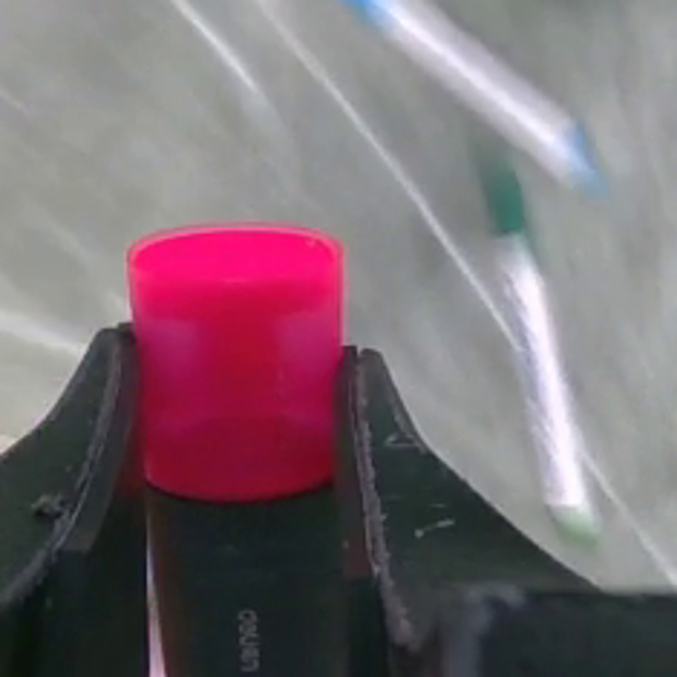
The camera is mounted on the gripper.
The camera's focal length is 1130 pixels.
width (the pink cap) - 1 inch
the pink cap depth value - 5 inches
